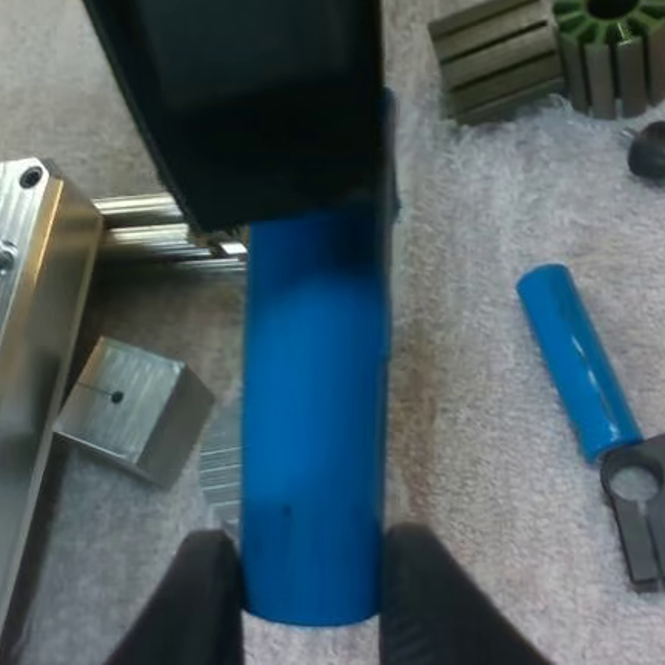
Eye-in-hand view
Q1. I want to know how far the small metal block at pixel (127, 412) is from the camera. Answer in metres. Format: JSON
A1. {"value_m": 0.329}

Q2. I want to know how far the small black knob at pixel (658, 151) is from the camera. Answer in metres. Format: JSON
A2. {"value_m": 0.316}

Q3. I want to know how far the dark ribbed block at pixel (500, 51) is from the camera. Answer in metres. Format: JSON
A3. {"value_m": 0.335}

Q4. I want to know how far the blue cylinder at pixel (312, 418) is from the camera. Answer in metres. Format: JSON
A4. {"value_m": 0.093}

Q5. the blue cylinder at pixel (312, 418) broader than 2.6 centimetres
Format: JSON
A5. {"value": false}

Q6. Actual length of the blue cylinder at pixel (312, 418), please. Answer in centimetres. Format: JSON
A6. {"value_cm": 4.3}

